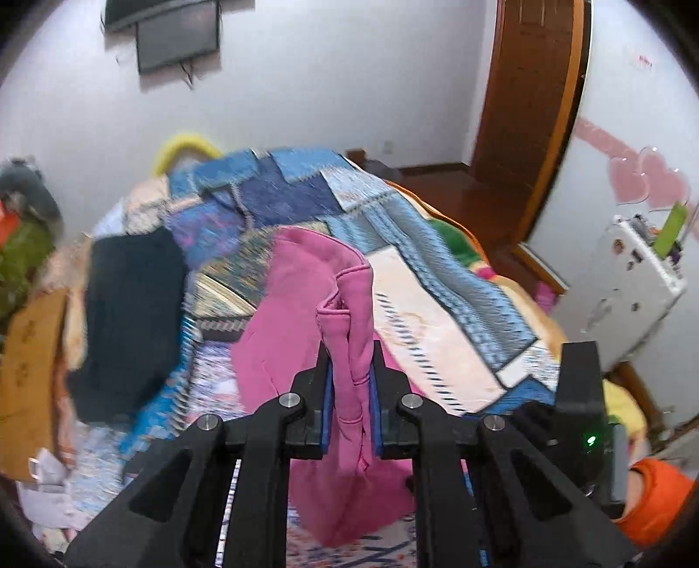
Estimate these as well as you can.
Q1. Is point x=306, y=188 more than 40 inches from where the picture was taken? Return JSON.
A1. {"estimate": false}

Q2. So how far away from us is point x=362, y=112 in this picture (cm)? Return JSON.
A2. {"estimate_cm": 143.5}

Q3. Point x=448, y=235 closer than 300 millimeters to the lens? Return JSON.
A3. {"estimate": false}

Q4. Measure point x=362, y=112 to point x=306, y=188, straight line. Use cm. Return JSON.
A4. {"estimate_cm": 120.4}

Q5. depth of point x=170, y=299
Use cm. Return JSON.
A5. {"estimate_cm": 31.3}

